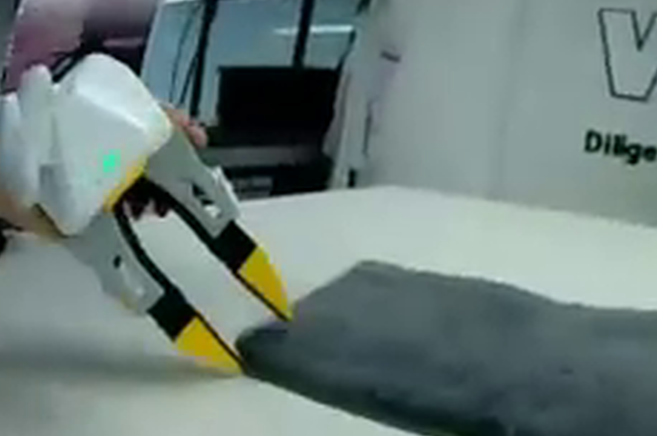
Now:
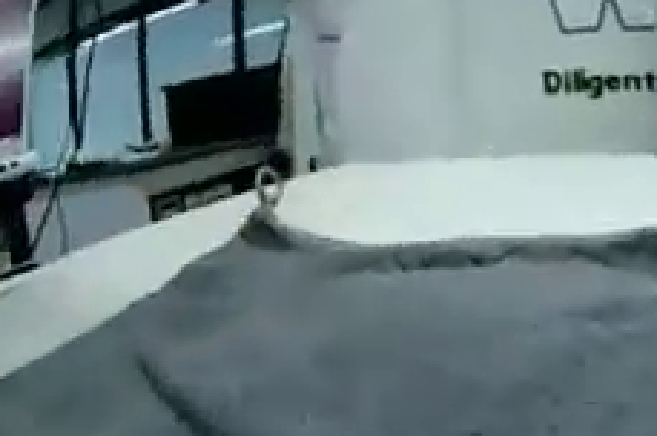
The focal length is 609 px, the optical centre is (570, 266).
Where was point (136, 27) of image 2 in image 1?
[204, 1]
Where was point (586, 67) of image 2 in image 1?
[628, 134]
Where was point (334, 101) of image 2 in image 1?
[383, 120]
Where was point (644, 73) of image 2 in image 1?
out of view
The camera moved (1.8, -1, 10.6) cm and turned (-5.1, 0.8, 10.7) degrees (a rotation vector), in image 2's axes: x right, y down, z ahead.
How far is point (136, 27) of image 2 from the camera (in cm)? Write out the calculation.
In image 1: (204, 1)
Lens distortion: too large to triangulate
Depth ≈ 345.0 cm
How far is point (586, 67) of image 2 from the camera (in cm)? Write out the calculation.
In image 1: (628, 134)
Lens distortion: too large to triangulate
Depth ≈ 273.5 cm
